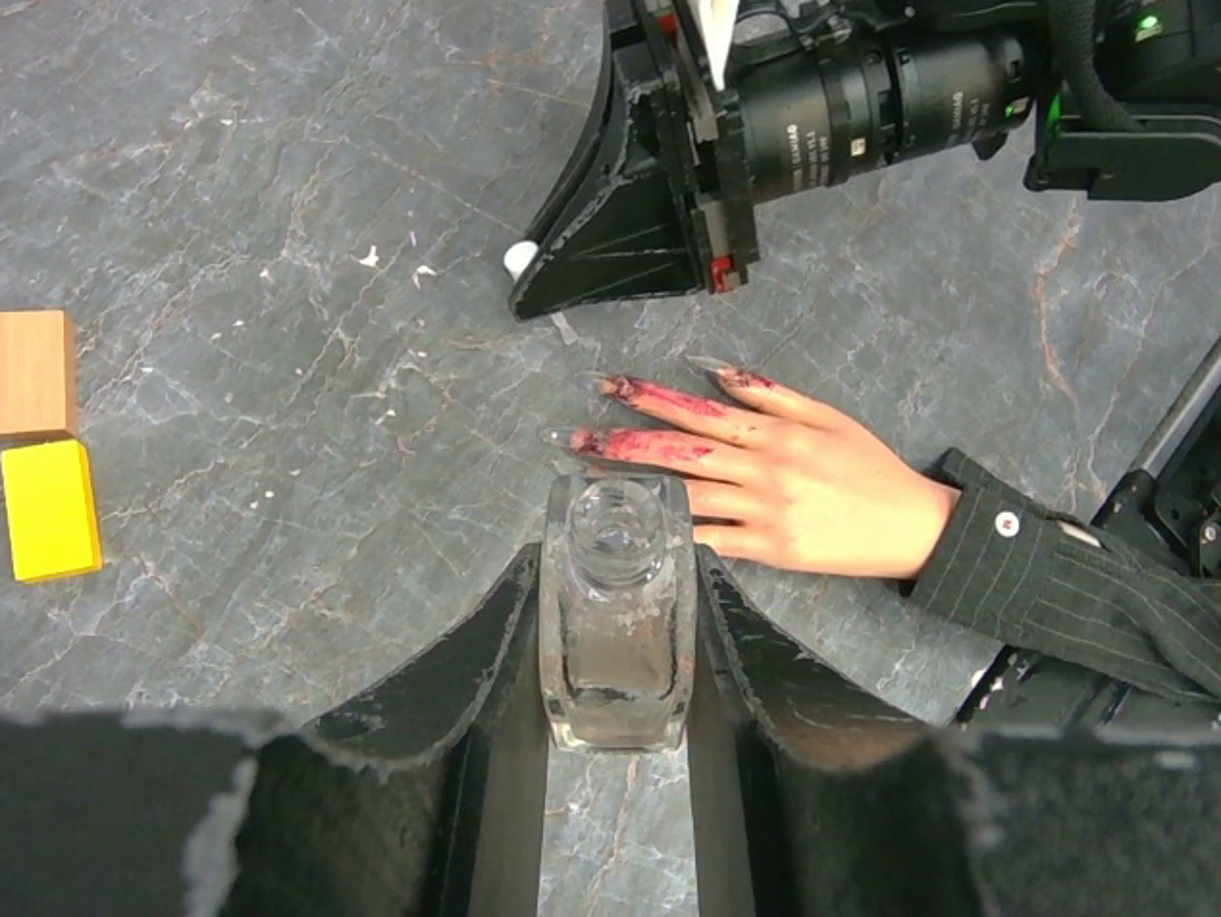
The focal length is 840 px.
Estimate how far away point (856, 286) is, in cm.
46.1
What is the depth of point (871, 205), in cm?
48.0
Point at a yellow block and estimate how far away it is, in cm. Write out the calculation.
Location: (43, 469)
Opposite edges: (42, 445), (59, 577)
Span in the image = √((59 - 42)² + (577 - 445)²) = 133 px
Actual span ≈ 5.1 cm
Distance = focal length × actual span / span in the image = 840 × 5.1 / 133 = 32.2 cm
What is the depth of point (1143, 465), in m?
0.485
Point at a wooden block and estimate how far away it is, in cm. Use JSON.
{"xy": [31, 334], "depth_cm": 32.1}
